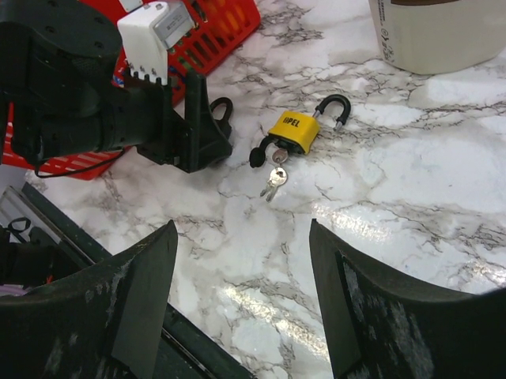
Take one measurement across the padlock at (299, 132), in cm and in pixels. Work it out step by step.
Real size: about 4.9 cm
Opposite edges: (292, 111), (307, 153)
Apparent size = sqrt((307 - 292)^2 + (153 - 111)^2) = 45 px
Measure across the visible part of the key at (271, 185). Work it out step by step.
Real size: about 3.6 cm
Opposite edges: (264, 195), (283, 170)
Apparent size = sqrt((283 - 264)^2 + (195 - 170)^2) = 31 px
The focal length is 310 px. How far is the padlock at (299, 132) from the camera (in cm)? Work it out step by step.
Depth = focal length * real size / apparent size = 310 * 4.9 / 45 = 33.8 cm
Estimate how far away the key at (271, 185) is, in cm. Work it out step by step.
Depth = focal length * real size / apparent size = 310 * 3.6 / 31 = 36.0 cm
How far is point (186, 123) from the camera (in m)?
0.31
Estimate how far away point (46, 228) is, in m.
0.55
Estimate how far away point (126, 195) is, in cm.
47.4
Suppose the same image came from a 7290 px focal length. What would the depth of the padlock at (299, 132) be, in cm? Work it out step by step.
Depth = focal length * real size / apparent size = 7290 * 4.9 / 45 = 793.8 cm
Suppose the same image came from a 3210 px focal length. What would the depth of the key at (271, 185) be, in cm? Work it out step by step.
Depth = focal length * real size / apparent size = 3210 * 3.6 / 31 = 372.8 cm
